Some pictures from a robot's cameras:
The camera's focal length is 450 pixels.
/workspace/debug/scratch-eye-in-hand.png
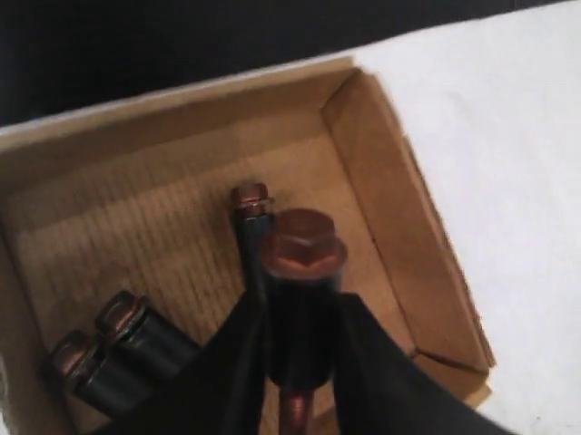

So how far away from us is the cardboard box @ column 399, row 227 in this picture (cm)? 20.3
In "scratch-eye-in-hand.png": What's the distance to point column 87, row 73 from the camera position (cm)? 17.2
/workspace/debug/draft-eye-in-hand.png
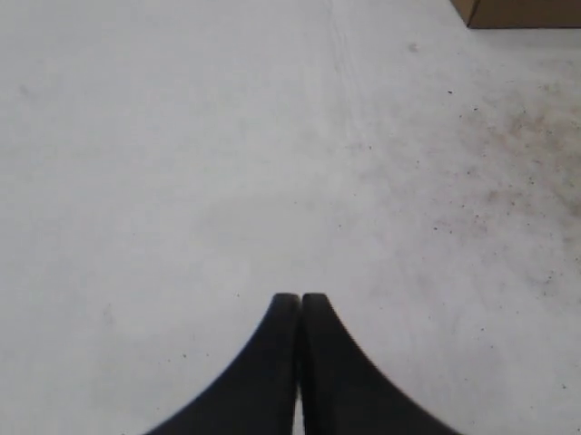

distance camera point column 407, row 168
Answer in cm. 26.1
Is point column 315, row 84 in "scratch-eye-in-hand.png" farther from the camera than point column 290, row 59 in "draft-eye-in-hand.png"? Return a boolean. False
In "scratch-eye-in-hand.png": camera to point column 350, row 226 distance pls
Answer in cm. 21.0
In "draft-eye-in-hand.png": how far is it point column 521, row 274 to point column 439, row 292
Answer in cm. 4.4
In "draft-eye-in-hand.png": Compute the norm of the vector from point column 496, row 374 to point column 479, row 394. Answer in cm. 1.3
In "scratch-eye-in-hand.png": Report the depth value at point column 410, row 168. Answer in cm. 18.8
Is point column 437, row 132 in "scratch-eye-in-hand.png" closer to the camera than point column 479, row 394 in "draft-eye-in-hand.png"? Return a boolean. False
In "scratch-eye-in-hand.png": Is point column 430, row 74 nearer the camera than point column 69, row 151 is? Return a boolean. False
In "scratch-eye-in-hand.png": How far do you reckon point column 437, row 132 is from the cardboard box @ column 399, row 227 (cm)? 7.0
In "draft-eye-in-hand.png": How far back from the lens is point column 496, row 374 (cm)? 19.1
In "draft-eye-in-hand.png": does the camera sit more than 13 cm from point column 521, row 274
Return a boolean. True
